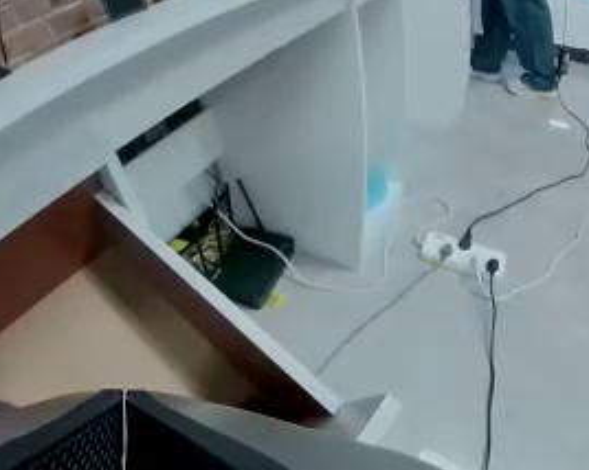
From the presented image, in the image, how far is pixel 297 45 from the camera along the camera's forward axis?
61.7 cm

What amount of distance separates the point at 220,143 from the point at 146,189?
0.27 meters

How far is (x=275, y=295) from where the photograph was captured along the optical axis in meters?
0.91

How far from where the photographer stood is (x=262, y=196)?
3.127ft

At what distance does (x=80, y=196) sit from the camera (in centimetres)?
24.8

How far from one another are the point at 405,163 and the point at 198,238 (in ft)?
2.57

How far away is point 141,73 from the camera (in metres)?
0.24

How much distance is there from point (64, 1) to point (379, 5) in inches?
28.96

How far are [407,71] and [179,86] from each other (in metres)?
1.30

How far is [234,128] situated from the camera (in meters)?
0.83

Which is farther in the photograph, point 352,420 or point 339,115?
point 339,115

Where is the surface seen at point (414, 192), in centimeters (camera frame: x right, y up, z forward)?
(39.1, 13.3, 115.3)

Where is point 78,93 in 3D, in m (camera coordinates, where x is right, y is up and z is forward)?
(-0.146, 0.106, 0.190)

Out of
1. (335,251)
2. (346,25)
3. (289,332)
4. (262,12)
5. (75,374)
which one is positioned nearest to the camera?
(75,374)

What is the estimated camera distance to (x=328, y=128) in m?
0.71

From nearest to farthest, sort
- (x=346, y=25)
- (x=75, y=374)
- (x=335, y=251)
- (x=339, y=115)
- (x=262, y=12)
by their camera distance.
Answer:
(x=75, y=374), (x=262, y=12), (x=346, y=25), (x=339, y=115), (x=335, y=251)

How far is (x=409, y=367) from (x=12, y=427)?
0.80m

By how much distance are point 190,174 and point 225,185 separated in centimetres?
16.0

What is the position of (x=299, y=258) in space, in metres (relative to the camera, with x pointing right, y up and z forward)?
(0.016, -0.065, 0.994)

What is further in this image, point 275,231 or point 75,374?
point 275,231

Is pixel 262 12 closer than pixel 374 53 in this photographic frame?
Yes

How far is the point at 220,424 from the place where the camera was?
3.50 inches

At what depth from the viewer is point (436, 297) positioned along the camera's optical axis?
86.9 cm
